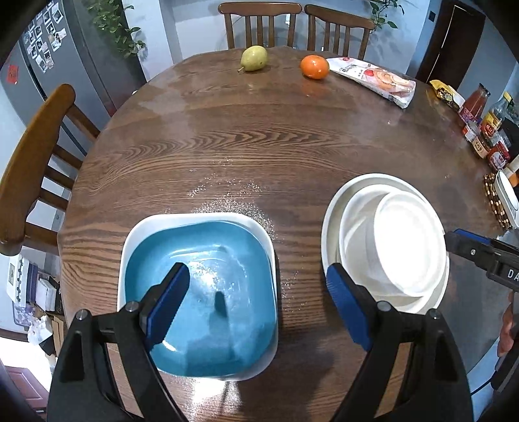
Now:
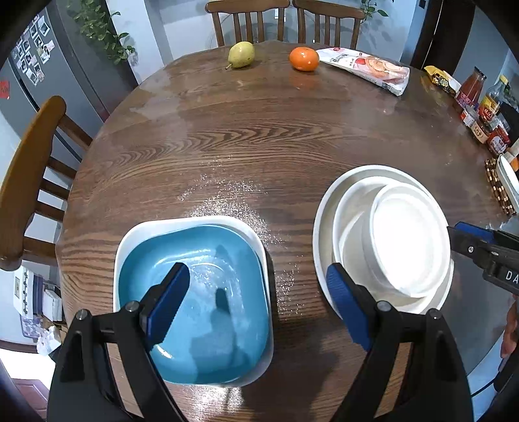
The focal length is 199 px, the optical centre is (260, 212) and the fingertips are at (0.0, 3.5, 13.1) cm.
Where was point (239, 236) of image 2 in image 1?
[249, 233]
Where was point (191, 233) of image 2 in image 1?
[201, 228]
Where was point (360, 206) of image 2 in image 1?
[364, 212]
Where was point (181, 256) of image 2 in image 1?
[191, 250]
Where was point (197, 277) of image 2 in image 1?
[205, 271]
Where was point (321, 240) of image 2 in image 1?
[329, 243]
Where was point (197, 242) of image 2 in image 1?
[207, 237]
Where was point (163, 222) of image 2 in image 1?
[174, 216]
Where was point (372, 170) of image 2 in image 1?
[376, 179]
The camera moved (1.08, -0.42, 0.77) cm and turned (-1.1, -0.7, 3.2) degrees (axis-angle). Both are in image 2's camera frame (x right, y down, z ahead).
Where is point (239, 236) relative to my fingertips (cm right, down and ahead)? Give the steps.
In image 1: (249, 233)
Lens distortion: small
Corrected for the turn = (249, 233) rotated by (1.1, 0.7, -3.2) degrees = (253, 230)
Parallax in x = 253 - 239 = 14 px
Pixels from centre = 253 - 260 = -7 px
Depth = (focal length * move right - pixels from centre * move ahead) / parallax = (199 * 1.08 - (-7) * 0.77) / 14 = (214.92 - (-5.39)) / 14 = 220.31 / 14 = 15.7 cm
Right of the camera = (x - centre x) * depth / focal length = (239 - 260) * 15.7 / 199 = -1.7 cm
Down from the camera = (y - centre y) * depth / focal length = (236 - 212) * 15.7 / 199 = 1.9 cm
From the fingertips = (right, down, depth) - fingertips = (-1.7, 1.9, 15.7) - (0.0, 3.5, 13.1) = (-1.7, -1.6, 2.6) cm
Between the fingers? no
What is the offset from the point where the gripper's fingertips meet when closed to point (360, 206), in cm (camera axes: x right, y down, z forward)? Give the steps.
In image 1: (364, 212)
Lens distortion: too large to triangulate
Depth by eye: about 14.2 cm
Right of the camera: about 7.8 cm
Down from the camera: about -0.4 cm
From the fingertips = (right, down, depth) - fingertips = (7.8, -0.4, 14.2) - (0.0, 3.5, 13.1) = (7.8, -3.9, 1.1) cm
Between the fingers? no
